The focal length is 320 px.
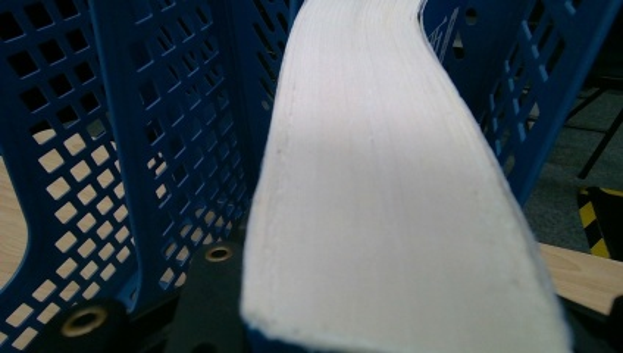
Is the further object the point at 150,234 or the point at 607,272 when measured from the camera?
the point at 607,272

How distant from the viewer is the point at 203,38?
18.7cm

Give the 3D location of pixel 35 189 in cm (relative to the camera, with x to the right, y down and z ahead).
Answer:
(-16.8, 0.8, 19.4)

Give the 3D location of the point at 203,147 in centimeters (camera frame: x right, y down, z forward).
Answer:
(-7.3, -1.9, 21.7)

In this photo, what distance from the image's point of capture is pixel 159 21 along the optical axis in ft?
0.498

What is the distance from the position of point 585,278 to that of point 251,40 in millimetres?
364

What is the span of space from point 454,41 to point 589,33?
94 millimetres

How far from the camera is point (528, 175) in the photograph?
4.07 inches

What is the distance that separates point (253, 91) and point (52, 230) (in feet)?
0.538

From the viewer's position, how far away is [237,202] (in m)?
0.283

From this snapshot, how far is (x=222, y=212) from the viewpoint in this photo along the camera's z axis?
0.263 metres

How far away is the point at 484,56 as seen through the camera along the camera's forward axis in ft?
0.576

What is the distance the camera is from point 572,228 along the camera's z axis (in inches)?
44.52

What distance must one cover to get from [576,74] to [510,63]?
0.267ft

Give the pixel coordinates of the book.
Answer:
[397,199]

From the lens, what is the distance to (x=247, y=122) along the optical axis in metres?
0.256

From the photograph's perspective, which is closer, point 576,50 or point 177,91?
point 576,50

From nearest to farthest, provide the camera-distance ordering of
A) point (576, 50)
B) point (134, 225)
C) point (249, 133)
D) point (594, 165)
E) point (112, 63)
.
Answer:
1. point (576, 50)
2. point (112, 63)
3. point (134, 225)
4. point (249, 133)
5. point (594, 165)
